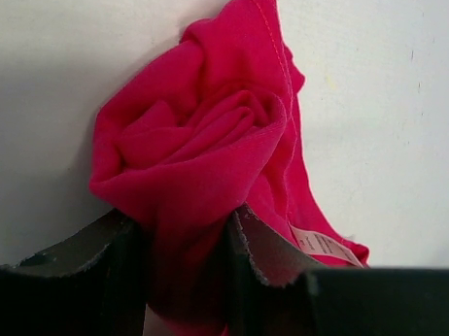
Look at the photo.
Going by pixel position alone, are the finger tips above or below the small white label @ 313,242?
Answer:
above
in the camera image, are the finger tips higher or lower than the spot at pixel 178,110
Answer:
lower
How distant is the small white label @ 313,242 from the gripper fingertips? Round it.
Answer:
around 10 centimetres
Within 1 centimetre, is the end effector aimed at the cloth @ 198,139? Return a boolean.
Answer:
false
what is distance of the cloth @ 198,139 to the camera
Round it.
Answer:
around 14 centimetres
